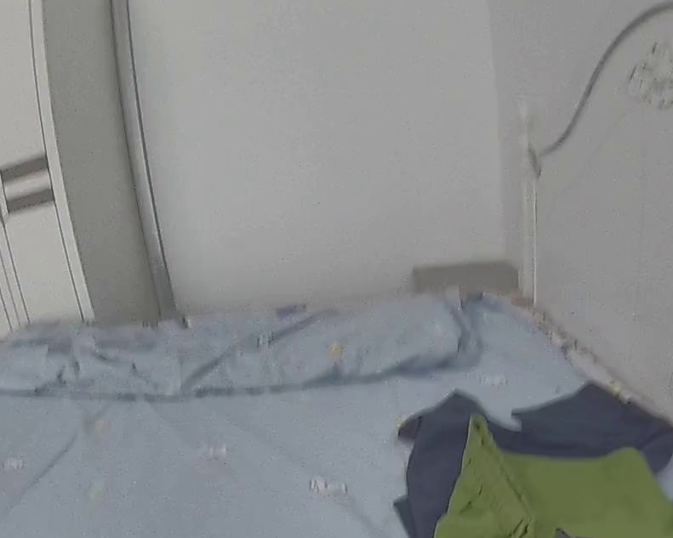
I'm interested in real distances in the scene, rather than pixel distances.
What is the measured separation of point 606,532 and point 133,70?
2.221 m

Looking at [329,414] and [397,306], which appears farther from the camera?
[397,306]

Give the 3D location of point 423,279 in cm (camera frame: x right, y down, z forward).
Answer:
(33.4, 3.6, 168.1)

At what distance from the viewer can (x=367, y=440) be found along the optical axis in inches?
26.37

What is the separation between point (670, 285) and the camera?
0.593 metres

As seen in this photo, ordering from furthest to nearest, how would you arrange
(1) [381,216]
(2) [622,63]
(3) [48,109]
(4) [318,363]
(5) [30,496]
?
(1) [381,216]
(3) [48,109]
(4) [318,363]
(2) [622,63]
(5) [30,496]

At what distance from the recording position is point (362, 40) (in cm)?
176.8

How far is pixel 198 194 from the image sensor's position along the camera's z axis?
1.942 meters

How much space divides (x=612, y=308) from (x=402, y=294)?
3.868ft

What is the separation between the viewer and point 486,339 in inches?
40.45

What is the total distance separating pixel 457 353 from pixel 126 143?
1.730 metres

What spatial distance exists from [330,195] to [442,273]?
57.7cm

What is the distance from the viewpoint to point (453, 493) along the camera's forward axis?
49.4 centimetres

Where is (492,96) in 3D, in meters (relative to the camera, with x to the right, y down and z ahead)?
(0.652, -0.742, 1.773)

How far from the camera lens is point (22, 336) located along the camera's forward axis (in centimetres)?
130.0

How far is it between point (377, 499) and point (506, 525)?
7.90 inches

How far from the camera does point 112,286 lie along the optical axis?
1.670 m

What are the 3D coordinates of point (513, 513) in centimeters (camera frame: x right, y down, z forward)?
(18.0, 24.1, 38.0)

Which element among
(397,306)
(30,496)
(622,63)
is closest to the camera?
(30,496)

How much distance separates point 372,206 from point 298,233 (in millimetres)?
342

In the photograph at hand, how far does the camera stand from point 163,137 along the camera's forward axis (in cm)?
189.9

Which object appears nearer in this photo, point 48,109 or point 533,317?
point 533,317

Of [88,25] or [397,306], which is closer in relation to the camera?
[397,306]
